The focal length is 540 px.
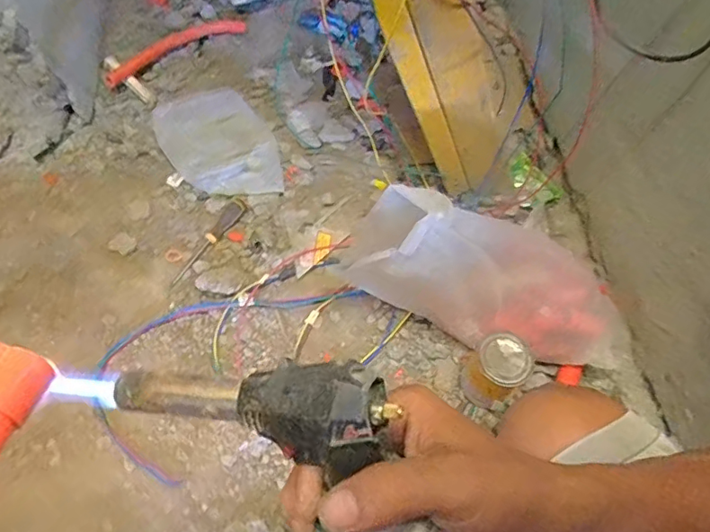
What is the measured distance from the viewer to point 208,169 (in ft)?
3.541

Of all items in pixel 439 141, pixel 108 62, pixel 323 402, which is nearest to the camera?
pixel 323 402

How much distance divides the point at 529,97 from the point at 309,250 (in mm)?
585

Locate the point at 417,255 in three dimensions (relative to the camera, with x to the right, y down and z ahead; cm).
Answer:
(8.2, -1.4, 70.2)

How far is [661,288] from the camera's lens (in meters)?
0.745

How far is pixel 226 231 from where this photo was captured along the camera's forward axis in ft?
3.302

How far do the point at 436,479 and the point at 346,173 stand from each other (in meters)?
0.901

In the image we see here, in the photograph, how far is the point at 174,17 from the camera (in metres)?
1.376

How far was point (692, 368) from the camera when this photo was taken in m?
0.681

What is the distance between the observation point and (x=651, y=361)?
77.7cm

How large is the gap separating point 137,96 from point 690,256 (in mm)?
1100

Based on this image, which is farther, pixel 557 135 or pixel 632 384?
pixel 557 135

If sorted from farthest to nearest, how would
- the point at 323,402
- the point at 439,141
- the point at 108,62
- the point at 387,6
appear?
the point at 108,62 > the point at 439,141 > the point at 387,6 > the point at 323,402

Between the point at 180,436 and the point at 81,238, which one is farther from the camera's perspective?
the point at 81,238

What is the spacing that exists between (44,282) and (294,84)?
26.20 inches

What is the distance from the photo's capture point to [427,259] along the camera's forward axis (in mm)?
717

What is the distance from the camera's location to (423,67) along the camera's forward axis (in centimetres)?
82.6

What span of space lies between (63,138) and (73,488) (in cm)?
70.8

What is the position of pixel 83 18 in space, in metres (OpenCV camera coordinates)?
(-0.616, -0.561, 1.217)

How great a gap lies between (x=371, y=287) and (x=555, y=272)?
0.891ft

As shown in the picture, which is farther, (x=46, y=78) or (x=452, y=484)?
(x=46, y=78)

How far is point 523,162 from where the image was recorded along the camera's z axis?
1.070 meters

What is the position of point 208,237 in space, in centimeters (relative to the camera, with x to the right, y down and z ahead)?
(-27.1, -5.2, 98.8)
